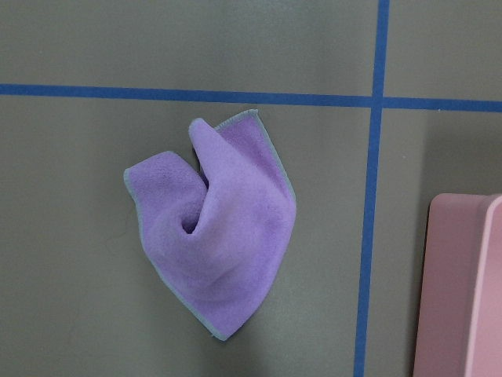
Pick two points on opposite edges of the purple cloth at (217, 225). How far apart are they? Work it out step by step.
Real size ~ 14.9 cm
Edges: (149, 258), (293, 190)
Size in pixels = sqrt((293 - 149)**2 + (258 - 190)**2) = 159 px
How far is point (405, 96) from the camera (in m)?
0.331
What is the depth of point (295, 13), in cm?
32.8
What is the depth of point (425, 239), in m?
0.340
